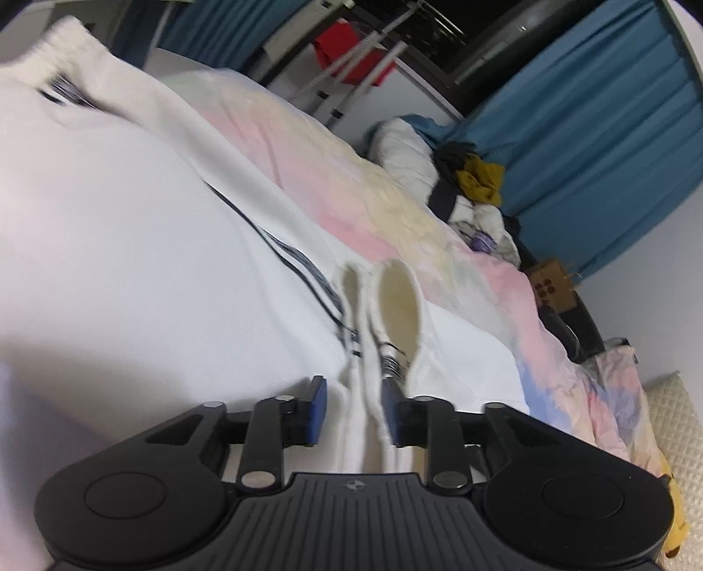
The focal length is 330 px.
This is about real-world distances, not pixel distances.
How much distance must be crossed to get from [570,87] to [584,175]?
0.55 metres

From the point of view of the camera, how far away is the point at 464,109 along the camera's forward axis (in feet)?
4.89

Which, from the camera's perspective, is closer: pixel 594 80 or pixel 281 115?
pixel 281 115

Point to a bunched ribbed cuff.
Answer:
(395,302)

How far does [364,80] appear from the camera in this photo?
112.4 centimetres

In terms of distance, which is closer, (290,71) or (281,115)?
(281,115)

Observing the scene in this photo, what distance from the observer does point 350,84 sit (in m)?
1.29

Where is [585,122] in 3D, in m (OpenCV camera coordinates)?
(1.284, -1.030, 1.279)

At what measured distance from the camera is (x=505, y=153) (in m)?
1.51

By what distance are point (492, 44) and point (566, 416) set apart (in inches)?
71.32

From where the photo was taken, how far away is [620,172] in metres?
1.39

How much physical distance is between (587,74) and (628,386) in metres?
1.56

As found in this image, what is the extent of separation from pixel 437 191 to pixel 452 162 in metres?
0.24

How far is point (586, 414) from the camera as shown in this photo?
0.81 metres

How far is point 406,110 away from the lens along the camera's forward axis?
143.9 cm

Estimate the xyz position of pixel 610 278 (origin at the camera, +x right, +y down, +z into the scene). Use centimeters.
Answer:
(177.0, -19.2, 177.1)

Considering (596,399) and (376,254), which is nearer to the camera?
(376,254)

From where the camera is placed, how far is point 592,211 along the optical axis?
5.284 ft
